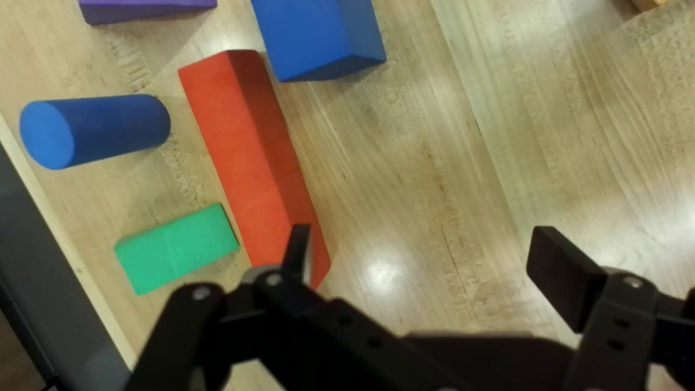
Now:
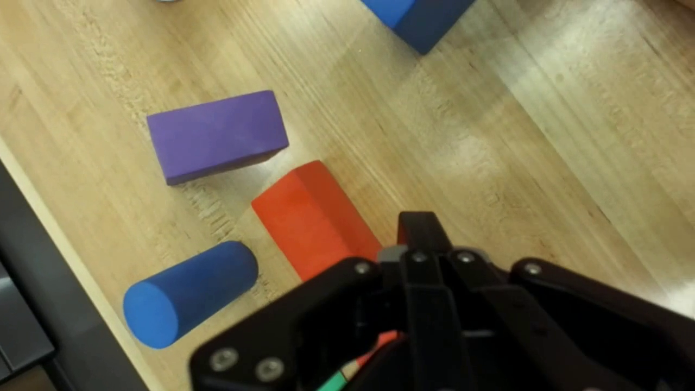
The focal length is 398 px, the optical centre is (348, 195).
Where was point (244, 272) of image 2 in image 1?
[154, 126]
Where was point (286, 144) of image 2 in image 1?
[215, 5]
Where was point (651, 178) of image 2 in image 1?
[522, 103]
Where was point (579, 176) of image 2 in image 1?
[467, 90]
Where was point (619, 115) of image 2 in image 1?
[511, 40]
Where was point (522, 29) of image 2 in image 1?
out of view
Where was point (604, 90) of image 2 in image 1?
[505, 13]
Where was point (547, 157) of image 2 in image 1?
[445, 67]
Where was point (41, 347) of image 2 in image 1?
out of view
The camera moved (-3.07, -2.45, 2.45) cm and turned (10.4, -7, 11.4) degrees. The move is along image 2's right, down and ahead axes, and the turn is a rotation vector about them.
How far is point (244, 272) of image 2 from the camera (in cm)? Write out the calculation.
Same point in image 1: (154, 126)
Lens distortion: small
Corrected for the turn = (154, 126) rotated by (-10.4, 7, -11.4) degrees = (210, 233)
Disparity in y = 233 - 272 = -39 px
Pixels from centre = 233 - 195 = 38 px
Depth = (focal length * move down - pixels from centre * move ahead) / disparity = (398 * (-2.45) - 38 * 2.45) / (-39) = (-975.1 - 93.1) / (-39) = -1068.2 / (-39) = 27.4 cm
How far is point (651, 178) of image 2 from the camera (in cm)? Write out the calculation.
Same point in image 1: (522, 103)
Lens distortion: small
Corrected for the turn = (522, 103) rotated by (-10.4, 7, -11.4) degrees = (561, 135)
Disparity in x = 561 - 651 = -90 px
Pixels from centre = 561 - 348 = 213 px
Depth = (focal length * move right - pixels from centre * move ahead) / disparity = (398 * (-3.07) - 213 * 2.45) / (-90) = (-1221.86 - 521.85) / (-90) = -1743.71 / (-90) = 19.4 cm
